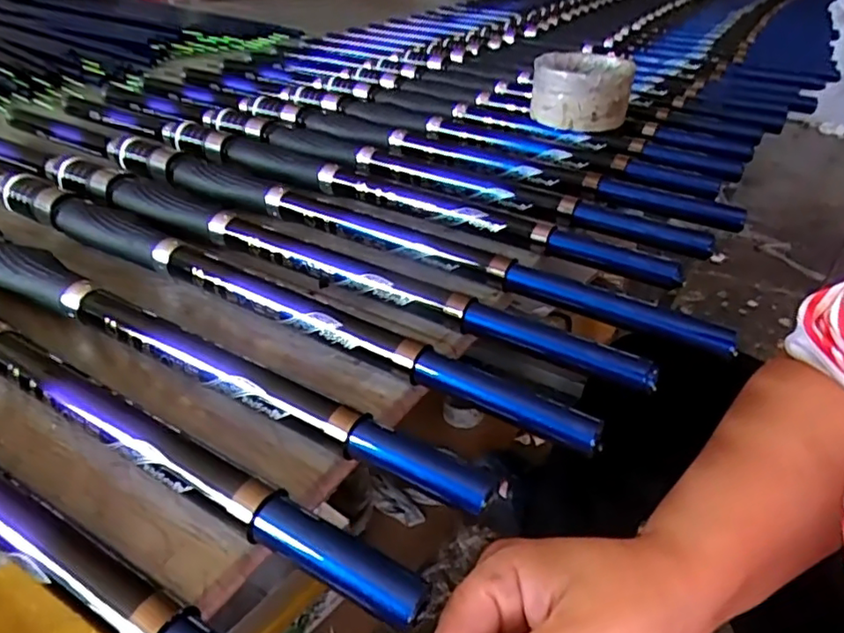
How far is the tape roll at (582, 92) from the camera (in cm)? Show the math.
Endpoints: (531, 92), (630, 92)
Real size ≈ 8.7 cm
Size in pixels = 630 − 531 = 99 px
Focal length ≈ 600 px
Distance = focal length × real size ÷ size in pixels = 600 × 8.7 ÷ 99 = 52.7 cm
